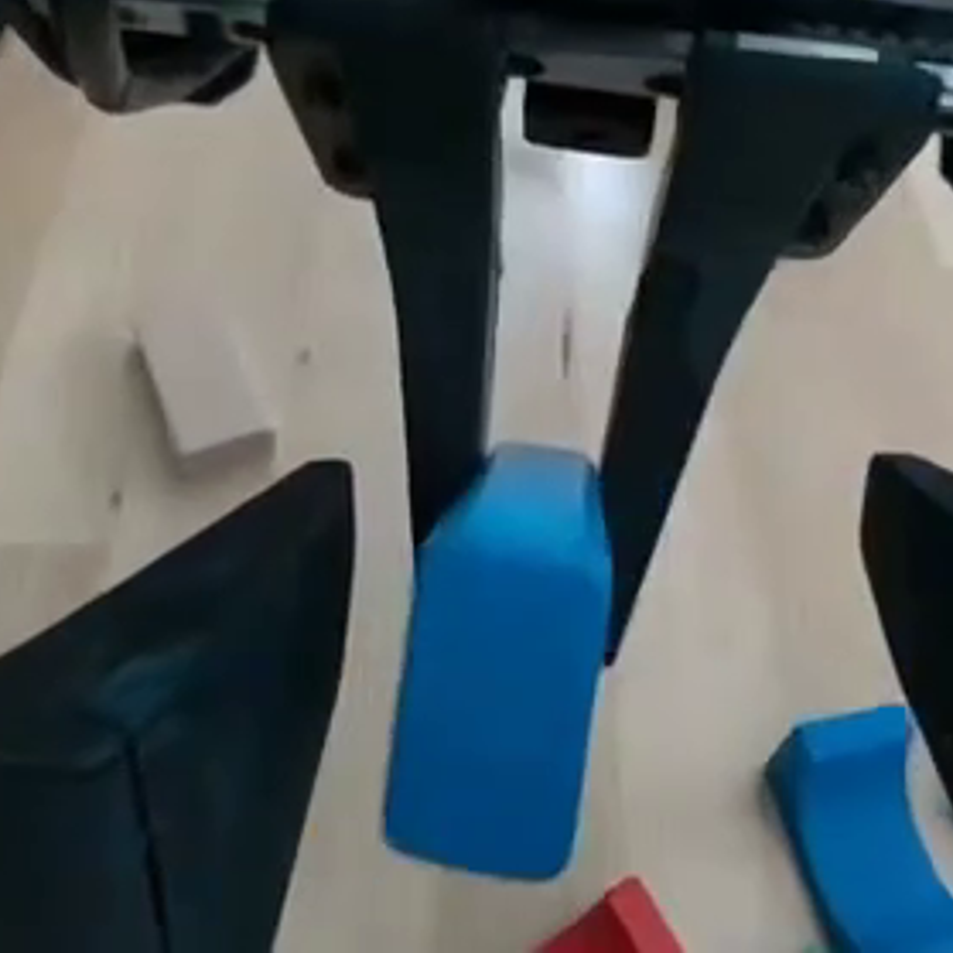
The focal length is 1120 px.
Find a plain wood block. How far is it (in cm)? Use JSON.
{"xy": [216, 421], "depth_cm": 33.3}
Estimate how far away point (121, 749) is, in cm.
6.1
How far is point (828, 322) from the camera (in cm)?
39.6
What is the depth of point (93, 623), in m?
0.072
